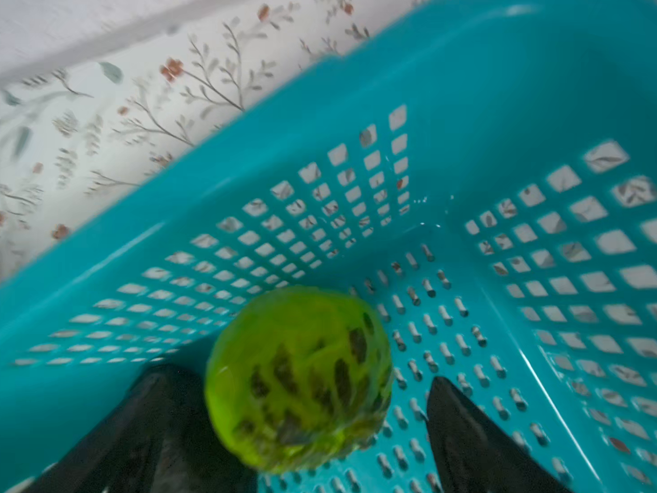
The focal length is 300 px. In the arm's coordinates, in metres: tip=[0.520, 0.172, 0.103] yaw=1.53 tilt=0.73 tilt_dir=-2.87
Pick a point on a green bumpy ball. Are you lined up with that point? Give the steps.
Green bumpy ball: pixel (297, 380)
Spot straight below the gripper: (300, 388)
Gap right in the picture ≈ -0.001 m
Gap up in the picture ≈ 0.002 m
Picture right, in the arm's axes = (cos(yaw), sin(yaw)) = (cos(1.53), sin(1.53)) = (0.041, 0.999)
Picture up, in the arm's axes = (-sin(yaw), cos(yaw)) = (-0.999, 0.041)
Move = gap right · picture right + gap up · picture up = -0.001 · (0.041, 0.999) + 0.002 · (-0.999, 0.041) = (-0.002, -0.001) m
Goal = tip + move = (0.520, 0.172) + (-0.002, -0.001) = (0.518, 0.171) m
Distance to move = √((-0.002)² + (-0.001)²) = 0.002 m
Lined up (within 0.02 m)? 0.002 < 0.02, so yes
